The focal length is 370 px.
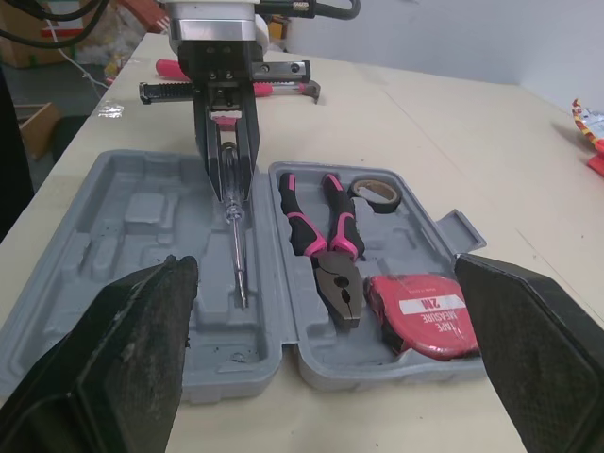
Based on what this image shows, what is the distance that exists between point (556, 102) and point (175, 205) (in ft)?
2.666

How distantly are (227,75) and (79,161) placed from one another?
166 millimetres

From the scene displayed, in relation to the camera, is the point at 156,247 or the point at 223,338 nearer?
the point at 223,338

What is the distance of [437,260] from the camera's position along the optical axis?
0.254 m

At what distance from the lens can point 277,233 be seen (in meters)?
0.241

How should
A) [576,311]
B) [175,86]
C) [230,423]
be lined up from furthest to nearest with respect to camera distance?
[175,86], [230,423], [576,311]

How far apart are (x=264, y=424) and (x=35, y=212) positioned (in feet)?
0.684

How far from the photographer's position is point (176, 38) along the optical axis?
17.8cm

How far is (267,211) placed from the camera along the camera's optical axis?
25.5cm

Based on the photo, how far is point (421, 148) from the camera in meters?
0.449

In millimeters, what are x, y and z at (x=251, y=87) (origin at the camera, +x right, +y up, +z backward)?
(-31, 87, -231)

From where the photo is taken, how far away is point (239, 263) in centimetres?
21.8

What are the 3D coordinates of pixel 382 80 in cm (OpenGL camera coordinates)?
(14.6, 26.5, -66.6)

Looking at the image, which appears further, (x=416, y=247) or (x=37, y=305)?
(x=416, y=247)

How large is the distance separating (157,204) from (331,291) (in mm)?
126

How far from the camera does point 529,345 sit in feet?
0.224

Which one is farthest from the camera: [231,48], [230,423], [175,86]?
[175,86]

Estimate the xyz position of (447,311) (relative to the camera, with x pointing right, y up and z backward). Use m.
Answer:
(0.081, -0.047, -0.203)

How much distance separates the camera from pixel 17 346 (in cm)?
15.5

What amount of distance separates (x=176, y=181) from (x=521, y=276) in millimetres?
259

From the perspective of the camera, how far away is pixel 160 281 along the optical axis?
75mm

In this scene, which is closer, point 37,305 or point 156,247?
point 37,305

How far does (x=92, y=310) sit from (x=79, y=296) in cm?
14.7
